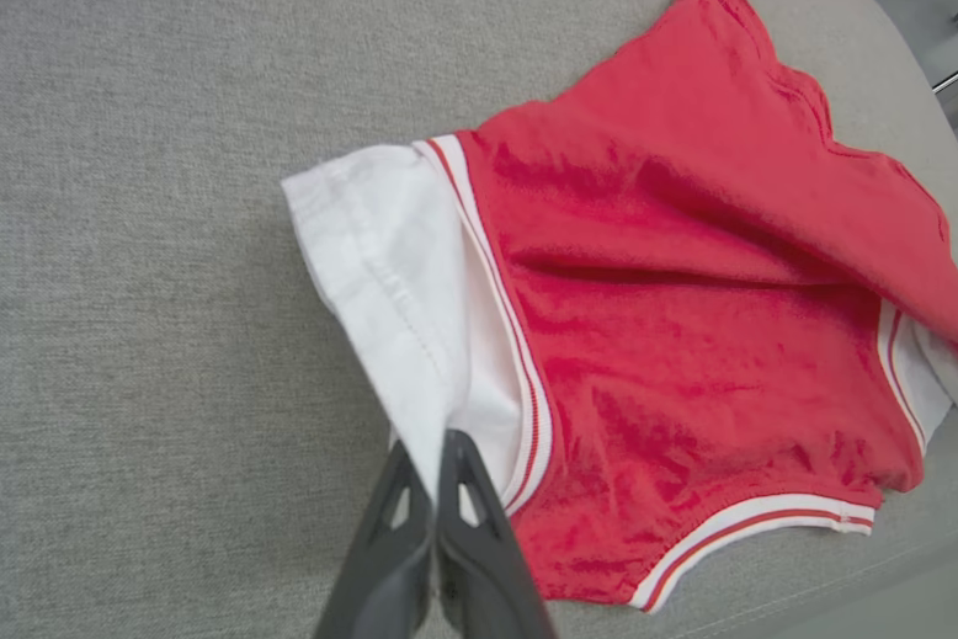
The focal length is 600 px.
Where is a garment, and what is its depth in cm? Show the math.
Location: (639, 283)
Edges: (571, 87), (783, 526)
Span in pixels = sqrt((783 - 571)**2 + (526 - 87)**2) = 488 px
Real span ~ 21.8 cm
Depth = focal length * real span / span in pixels = 600 * 21.8 / 488 = 26.8 cm
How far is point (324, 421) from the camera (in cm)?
19.4
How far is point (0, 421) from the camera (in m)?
0.157
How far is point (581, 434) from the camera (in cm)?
21.4
